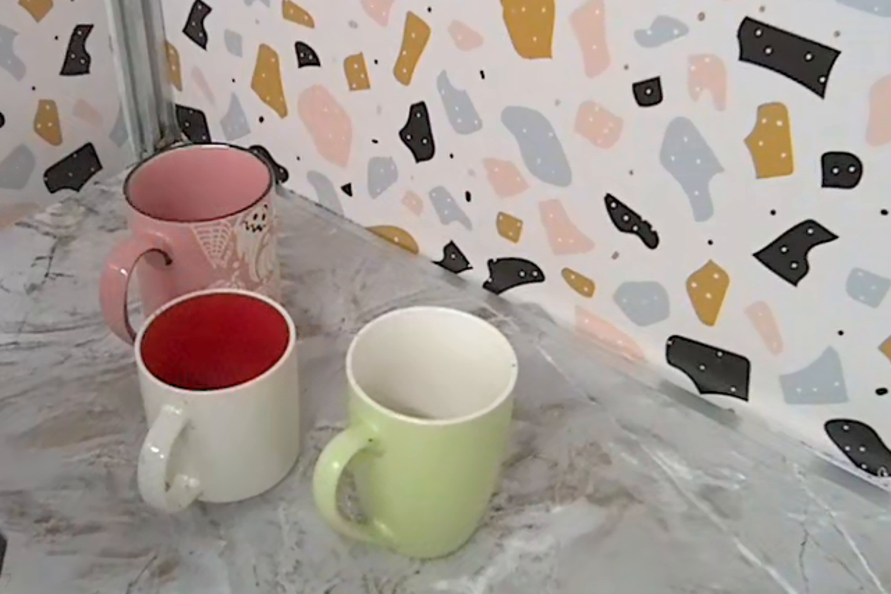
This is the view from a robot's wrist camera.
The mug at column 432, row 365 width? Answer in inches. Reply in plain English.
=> Around 3.1 inches across.
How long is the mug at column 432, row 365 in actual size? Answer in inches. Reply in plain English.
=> Best guess, 4.6 inches.
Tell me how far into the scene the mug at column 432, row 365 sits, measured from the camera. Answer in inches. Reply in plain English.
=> About 19.0 inches.
